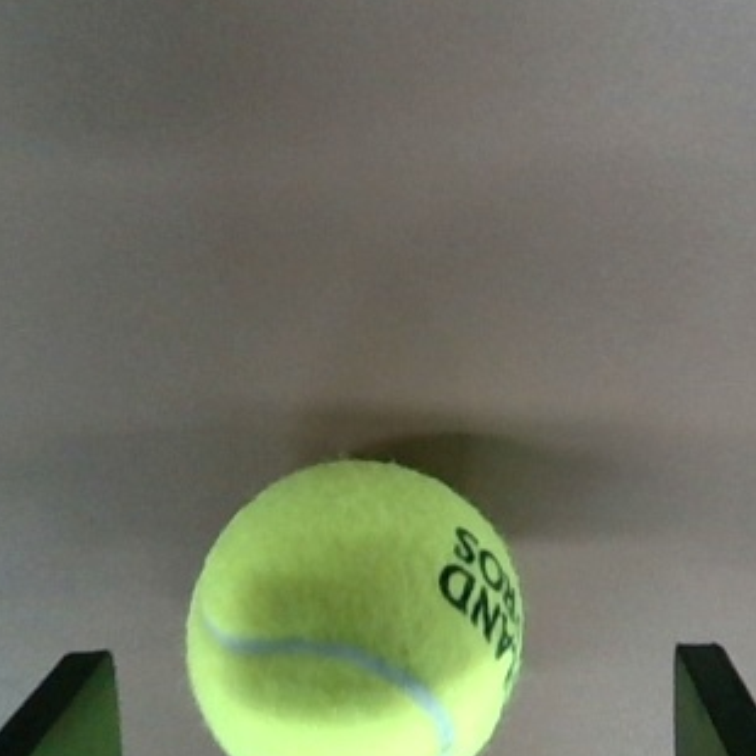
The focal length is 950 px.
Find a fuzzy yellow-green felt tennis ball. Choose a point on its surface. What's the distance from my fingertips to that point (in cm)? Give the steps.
Where the fingertips would meet: pixel (397, 664), depth ≈ 16.4 cm
Fuzzy yellow-green felt tennis ball: pixel (352, 637), depth ≈ 15.8 cm
Ahead = object depth - fingertip depth = 15.8 - 16.4 = -0.6 cm
Right of the fingertips ≈ -0.7 cm
Down from the fingertips ≈ -0.7 cm
Distance = √(ahead² + right² + down²) = √((-0.6)² + (-0.7)² + (-0.7)²) = 1.2 cm
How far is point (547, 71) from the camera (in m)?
0.174
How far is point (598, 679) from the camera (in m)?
0.236
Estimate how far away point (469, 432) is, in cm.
20.7
